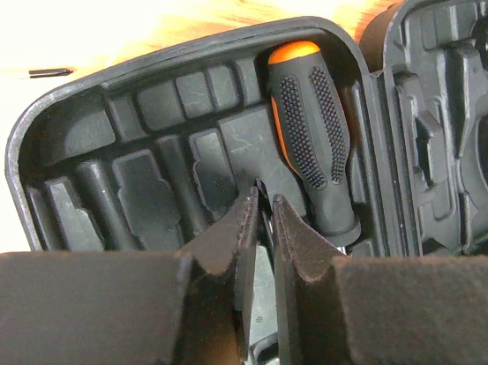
How long does the big screwdriver measure from end to end, in mm? Return JSON.
=> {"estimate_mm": 93}
How wide is the big screwdriver, so I know how far to open the claw, in mm? Return JSON.
=> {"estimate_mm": 29}
Compute the depth of the big screwdriver in camera coordinates. Use mm. Return JSON.
=> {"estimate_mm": 140}
